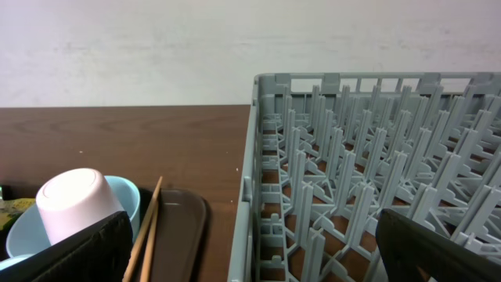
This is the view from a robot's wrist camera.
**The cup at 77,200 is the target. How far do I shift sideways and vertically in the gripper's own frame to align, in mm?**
Move the gripper 156 millimetres to the left and 74 millimetres down.

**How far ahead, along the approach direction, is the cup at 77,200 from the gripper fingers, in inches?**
About 4.4 inches, forward only.

